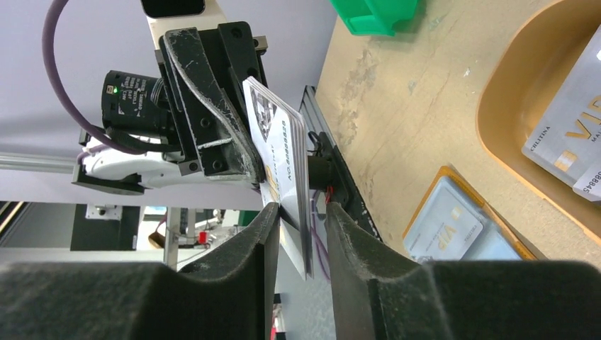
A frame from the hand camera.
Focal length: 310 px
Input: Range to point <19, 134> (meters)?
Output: 0.716 m
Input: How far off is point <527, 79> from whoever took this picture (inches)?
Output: 8.4 in
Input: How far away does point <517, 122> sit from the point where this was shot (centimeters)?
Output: 22.7 cm
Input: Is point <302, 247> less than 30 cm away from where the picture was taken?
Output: yes
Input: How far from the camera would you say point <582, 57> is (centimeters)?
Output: 18.0 cm
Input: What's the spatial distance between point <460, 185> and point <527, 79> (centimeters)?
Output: 10.4 cm
